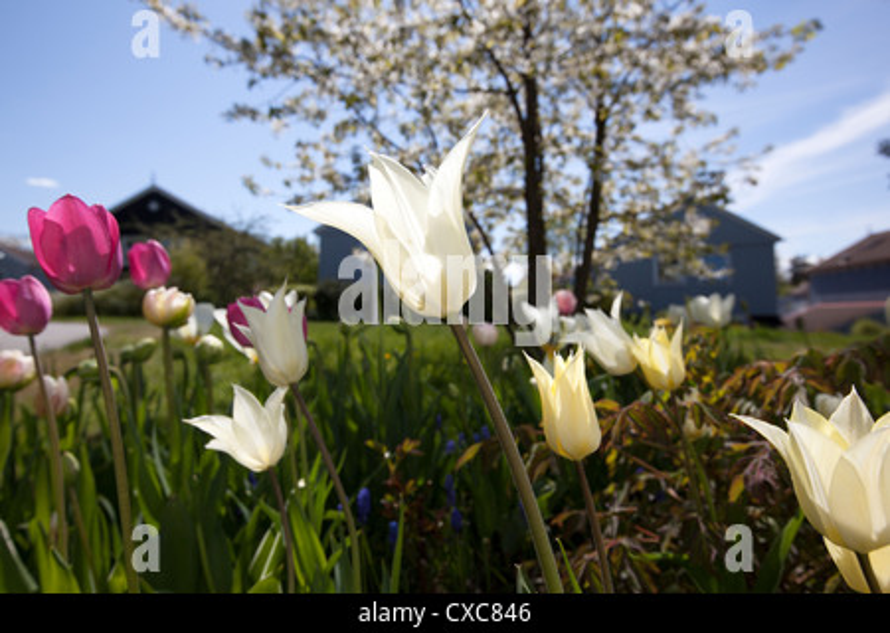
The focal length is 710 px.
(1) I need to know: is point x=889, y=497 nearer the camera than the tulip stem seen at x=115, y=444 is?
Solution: yes
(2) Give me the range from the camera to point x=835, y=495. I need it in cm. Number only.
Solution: 50.3
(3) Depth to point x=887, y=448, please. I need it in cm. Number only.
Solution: 50.0
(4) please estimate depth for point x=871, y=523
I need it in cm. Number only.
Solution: 50.1
